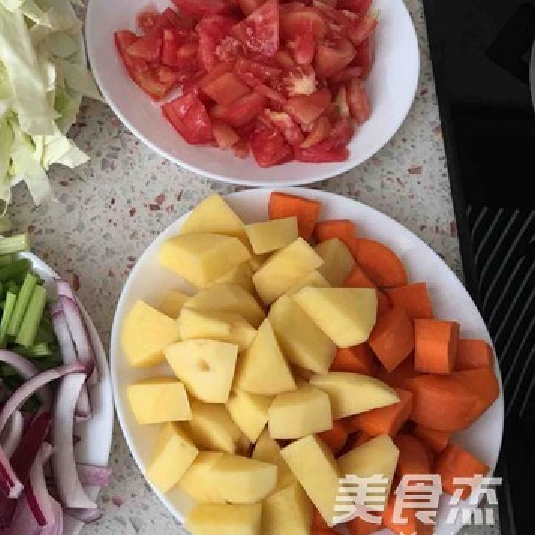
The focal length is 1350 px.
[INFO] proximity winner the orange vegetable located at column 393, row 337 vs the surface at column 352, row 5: the orange vegetable located at column 393, row 337
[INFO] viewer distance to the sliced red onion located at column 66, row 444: 622 millimeters
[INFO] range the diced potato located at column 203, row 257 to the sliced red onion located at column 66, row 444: 109 millimeters
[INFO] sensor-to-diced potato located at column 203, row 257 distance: 641 millimeters
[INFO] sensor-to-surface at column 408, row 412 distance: 633 millimeters
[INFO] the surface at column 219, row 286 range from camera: 637 millimeters
